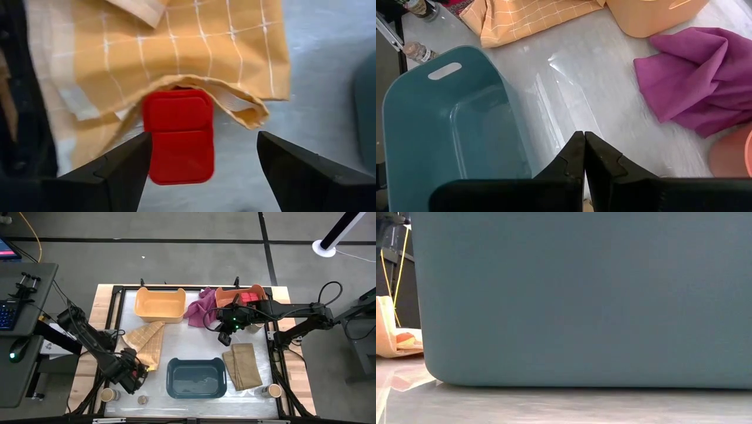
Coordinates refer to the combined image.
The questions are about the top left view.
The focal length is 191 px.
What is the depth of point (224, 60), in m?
0.18
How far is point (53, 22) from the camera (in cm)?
17.1
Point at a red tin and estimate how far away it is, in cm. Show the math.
Location: (179, 138)
Edge pixels: (177, 88), (181, 183)
Apparent size = √((181 - 177)² + (183 - 88)²) = 95 px
Physical size ≈ 6.3 cm
Distance = focal length × physical size / apparent size = 191 × 6.3 / 95 = 12.7 cm
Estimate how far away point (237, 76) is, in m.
0.18
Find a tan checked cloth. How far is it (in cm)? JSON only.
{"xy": [176, 53], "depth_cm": 17.9}
